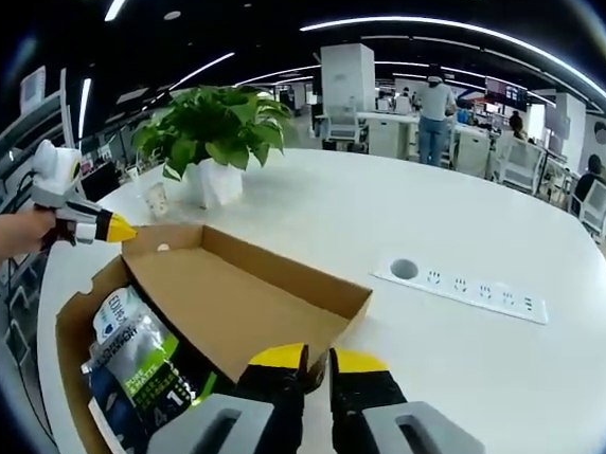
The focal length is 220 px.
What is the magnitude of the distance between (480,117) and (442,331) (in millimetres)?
5807

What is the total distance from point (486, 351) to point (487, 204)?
17.48 inches

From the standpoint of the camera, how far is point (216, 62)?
4.096m

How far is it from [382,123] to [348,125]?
0.505 metres

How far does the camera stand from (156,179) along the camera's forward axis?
970mm

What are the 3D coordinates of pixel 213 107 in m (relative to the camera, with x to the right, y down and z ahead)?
(-0.191, -0.255, 0.399)

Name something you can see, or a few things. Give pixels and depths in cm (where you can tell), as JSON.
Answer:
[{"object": "white tabletop", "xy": [466, 393], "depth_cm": 12.8}, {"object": "shoe box", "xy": [75, 340]}]

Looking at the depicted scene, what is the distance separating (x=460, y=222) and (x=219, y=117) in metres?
0.547

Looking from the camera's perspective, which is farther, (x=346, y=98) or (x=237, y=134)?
(x=346, y=98)

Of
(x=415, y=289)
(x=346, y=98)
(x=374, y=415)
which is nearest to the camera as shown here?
(x=374, y=415)

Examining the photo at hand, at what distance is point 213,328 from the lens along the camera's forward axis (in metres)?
0.157

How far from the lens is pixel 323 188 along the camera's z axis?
0.558m

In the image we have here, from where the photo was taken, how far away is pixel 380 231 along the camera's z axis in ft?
1.242

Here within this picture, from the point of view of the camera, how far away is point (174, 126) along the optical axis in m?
0.396

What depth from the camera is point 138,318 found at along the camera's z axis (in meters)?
0.173

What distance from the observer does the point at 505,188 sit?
526 millimetres

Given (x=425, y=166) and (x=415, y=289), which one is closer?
(x=415, y=289)

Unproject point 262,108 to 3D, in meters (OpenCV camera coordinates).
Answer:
(-0.091, -0.259, 0.435)
